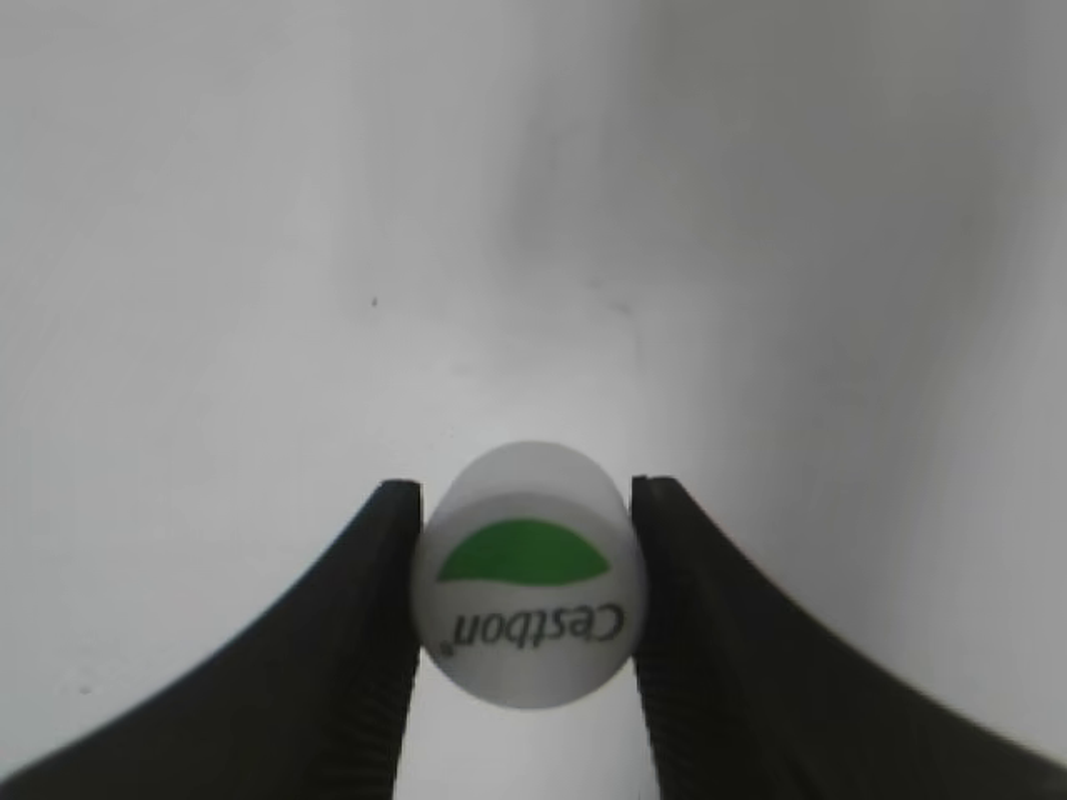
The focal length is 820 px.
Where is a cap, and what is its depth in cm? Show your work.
Location: (529, 575)
Opposite edges: (412, 575), (644, 575)
Size in pixels = 644 - 412 = 232 px
Physical size ≈ 2.9 cm
Depth = focal length · physical size / size in pixels = 820 · 2.9 / 232 = 10.2 cm
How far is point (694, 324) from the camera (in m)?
0.188
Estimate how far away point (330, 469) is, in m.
0.206
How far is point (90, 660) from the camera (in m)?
0.228
